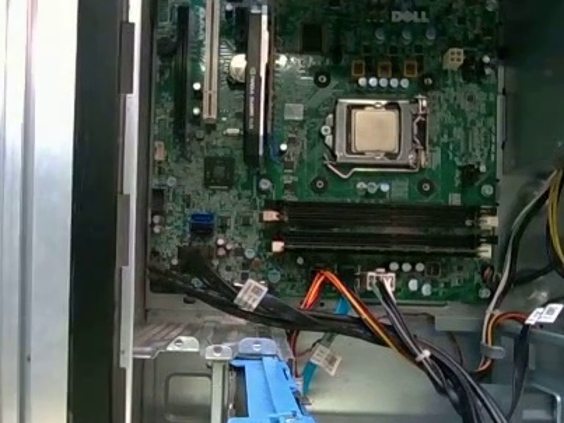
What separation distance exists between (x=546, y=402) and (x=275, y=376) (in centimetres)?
28.5

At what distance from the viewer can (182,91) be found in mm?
393

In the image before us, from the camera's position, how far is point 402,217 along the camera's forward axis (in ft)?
1.287

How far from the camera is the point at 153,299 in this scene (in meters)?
0.386

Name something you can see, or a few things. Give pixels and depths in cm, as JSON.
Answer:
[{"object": "motherboard", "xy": [351, 132], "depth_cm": 39.8}]

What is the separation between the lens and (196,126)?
1.300ft

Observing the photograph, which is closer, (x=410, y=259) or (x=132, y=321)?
(x=132, y=321)

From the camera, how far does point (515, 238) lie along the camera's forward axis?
399 mm

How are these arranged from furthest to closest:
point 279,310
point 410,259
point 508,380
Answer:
point 410,259, point 508,380, point 279,310

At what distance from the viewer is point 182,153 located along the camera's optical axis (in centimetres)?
39.3

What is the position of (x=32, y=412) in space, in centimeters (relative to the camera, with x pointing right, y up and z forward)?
(-18.5, -14.9, 38.6)

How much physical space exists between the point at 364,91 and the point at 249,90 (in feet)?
0.357

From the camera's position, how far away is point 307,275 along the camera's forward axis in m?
0.389

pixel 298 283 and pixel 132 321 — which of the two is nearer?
pixel 132 321

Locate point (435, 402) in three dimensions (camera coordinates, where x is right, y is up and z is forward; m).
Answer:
(0.113, -0.141, 0.405)

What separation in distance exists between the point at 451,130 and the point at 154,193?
8.41 inches

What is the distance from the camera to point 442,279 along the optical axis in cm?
39.7

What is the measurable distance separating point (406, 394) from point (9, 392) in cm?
29.6
